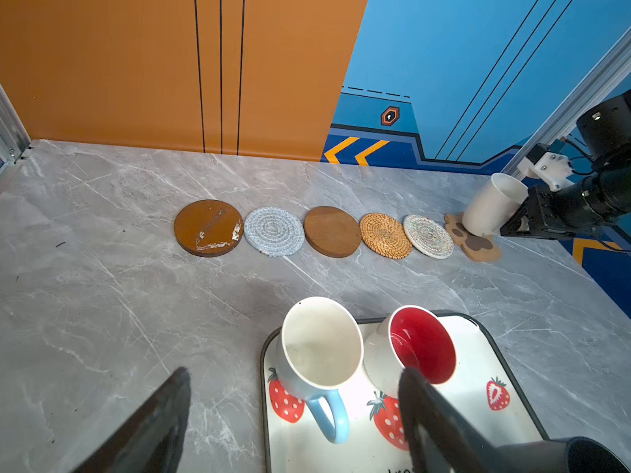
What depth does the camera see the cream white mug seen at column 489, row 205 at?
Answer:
519 millimeters.
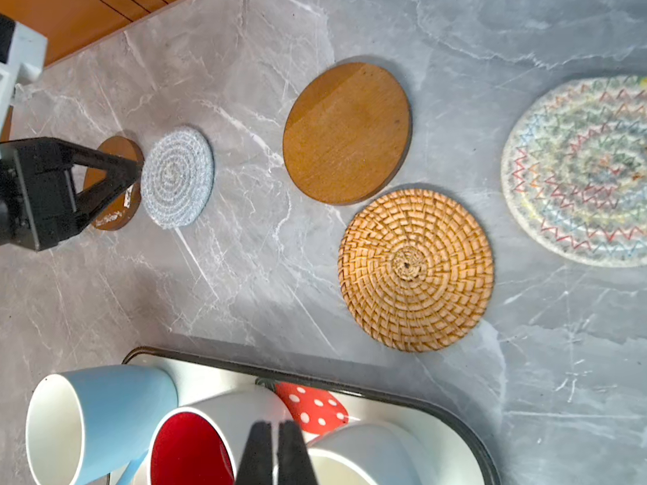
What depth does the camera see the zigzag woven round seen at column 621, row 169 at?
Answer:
242 millimeters.
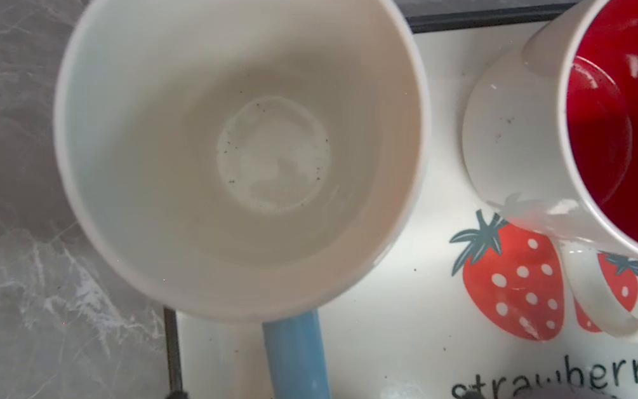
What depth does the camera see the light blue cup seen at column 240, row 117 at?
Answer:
194 millimeters.
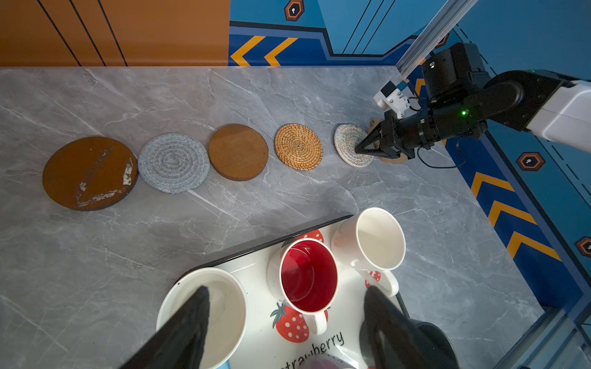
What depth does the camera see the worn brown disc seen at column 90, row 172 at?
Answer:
302 millimeters.
